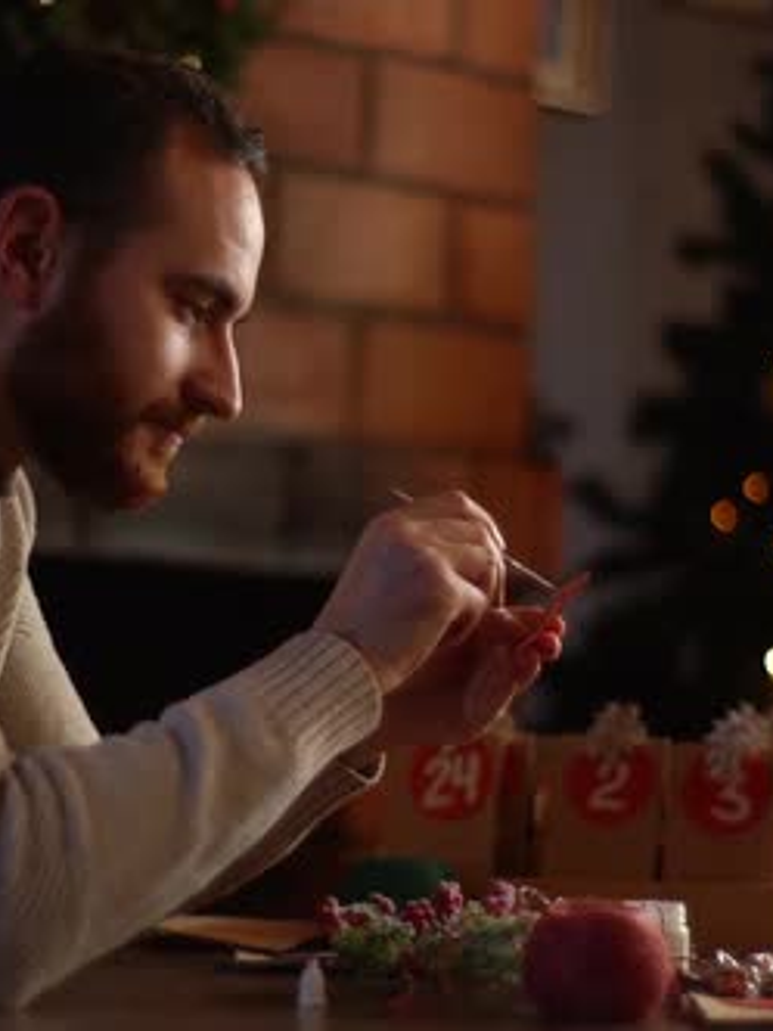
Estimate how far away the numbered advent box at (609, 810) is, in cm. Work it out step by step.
Opposite edges: (574, 735), (574, 885)
Real size: about 11.8 cm
Apparent size = 885 - 735 = 150 px
Focal length: about 2200 px
Distance = focal length * real size / apparent size = 2200 * 11.8 / 150 = 173.1 cm
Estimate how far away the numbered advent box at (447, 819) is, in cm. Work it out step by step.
Opposite edges: (383, 808), (531, 808)
Real size: about 12.1 cm
Apparent size = 531 - 383 = 148 px
Distance = focal length * real size / apparent size = 2200 * 12.1 / 148 = 179.9 cm
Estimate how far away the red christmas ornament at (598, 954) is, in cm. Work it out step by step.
Opposite edges: (522, 968), (674, 968)
Real size: about 7.8 cm
Apparent size = 674 - 522 = 152 px
Distance = focal length * real size / apparent size = 2200 * 7.8 / 152 = 112.9 cm
